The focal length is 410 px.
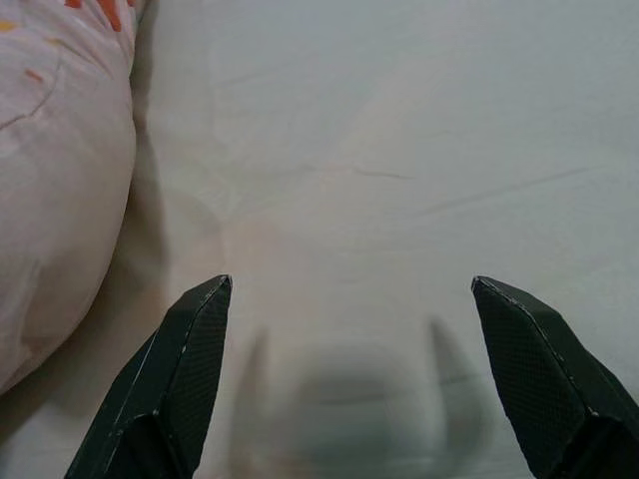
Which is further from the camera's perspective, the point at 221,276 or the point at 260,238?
the point at 260,238

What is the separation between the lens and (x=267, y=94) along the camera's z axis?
0.27 m

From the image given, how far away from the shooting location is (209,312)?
9.3 centimetres

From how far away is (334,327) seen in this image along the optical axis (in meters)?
0.17

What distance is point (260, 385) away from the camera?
0.543 ft

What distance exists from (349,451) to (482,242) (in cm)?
10.0

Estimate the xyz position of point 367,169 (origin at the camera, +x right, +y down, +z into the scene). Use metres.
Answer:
(0.026, -0.035, 0.215)

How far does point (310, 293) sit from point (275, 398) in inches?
1.85

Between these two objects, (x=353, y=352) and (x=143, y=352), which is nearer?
(x=143, y=352)

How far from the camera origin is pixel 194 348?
0.08 meters

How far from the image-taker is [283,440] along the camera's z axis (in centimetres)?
15.3

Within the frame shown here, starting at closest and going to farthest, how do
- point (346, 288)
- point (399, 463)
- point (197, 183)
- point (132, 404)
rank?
point (132, 404), point (399, 463), point (346, 288), point (197, 183)

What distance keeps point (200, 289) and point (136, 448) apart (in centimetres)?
4.1

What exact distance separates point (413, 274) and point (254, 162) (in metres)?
0.12

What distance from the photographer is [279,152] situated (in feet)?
0.79

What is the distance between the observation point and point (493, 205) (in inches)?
7.25

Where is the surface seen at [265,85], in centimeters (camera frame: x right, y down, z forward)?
(-3.7, -10.1, 27.4)

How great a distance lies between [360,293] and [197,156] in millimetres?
146

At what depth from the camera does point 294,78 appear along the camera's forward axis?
0.27 metres

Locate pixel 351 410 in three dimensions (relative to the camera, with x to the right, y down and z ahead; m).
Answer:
(0.012, 0.066, 0.151)

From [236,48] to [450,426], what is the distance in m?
0.30

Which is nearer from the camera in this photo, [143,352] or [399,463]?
[143,352]

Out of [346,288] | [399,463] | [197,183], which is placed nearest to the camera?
[399,463]
